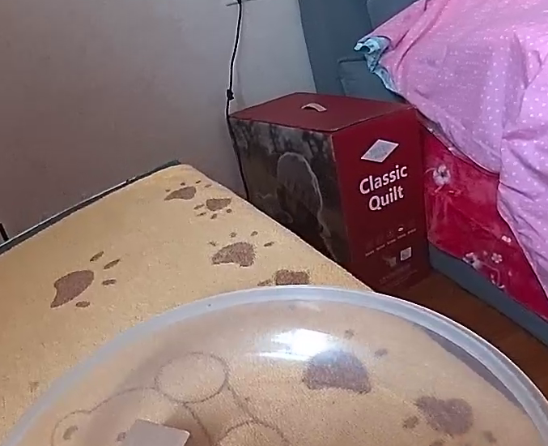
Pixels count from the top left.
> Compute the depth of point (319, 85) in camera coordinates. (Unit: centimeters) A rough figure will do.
167 centimeters
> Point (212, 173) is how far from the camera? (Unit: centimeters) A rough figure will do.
162 centimeters
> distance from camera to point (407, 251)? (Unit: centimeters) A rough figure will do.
134 centimeters
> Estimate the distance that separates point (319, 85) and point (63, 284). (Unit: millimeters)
1448 millimeters
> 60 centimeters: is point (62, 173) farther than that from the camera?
yes
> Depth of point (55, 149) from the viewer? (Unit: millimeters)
1408 millimeters
